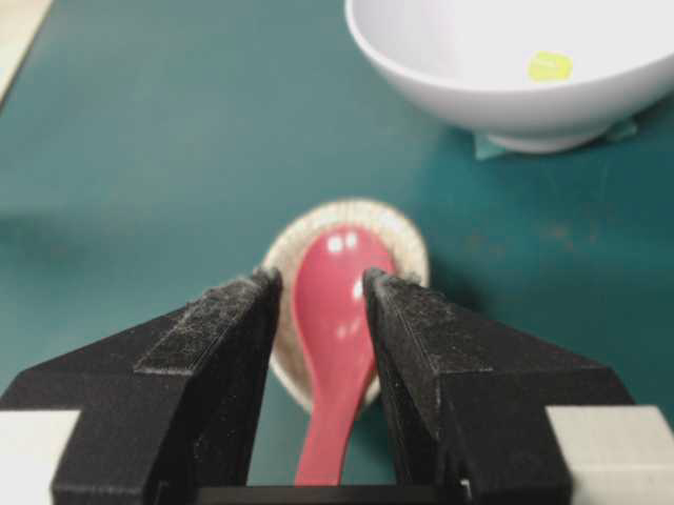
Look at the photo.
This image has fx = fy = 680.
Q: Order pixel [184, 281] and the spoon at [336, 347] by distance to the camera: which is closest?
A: spoon at [336, 347]
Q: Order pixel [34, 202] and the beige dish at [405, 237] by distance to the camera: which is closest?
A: beige dish at [405, 237]
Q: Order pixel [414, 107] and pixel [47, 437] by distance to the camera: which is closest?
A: pixel [47, 437]
